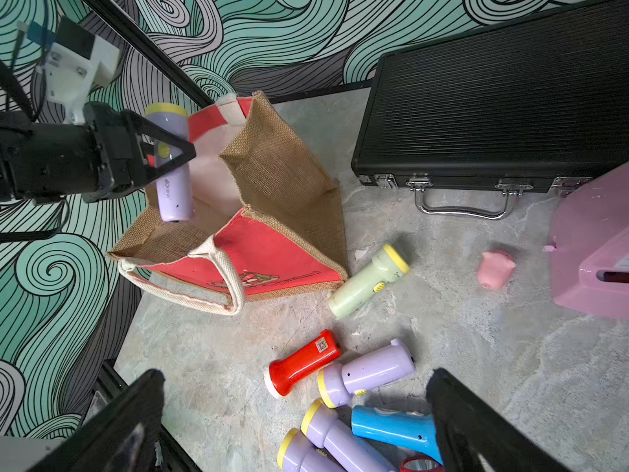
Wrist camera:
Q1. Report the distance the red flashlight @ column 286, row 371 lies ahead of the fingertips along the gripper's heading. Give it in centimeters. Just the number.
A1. 20.1

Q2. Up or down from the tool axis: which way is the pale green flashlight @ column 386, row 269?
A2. down

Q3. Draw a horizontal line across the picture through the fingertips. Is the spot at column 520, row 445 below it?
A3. yes

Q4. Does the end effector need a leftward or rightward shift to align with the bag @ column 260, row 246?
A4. left

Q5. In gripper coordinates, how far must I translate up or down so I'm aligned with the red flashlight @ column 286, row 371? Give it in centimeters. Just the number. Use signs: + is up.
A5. -25.4

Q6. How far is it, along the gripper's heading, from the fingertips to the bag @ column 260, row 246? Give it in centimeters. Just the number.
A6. 20.5

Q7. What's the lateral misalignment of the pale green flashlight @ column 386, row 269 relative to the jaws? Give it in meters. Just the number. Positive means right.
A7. 0.126

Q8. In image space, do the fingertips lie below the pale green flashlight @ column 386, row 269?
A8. yes

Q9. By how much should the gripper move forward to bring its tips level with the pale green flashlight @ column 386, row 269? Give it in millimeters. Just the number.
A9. 235

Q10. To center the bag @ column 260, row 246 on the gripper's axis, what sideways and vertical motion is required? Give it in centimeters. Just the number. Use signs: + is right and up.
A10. [-3.5, -6.2]

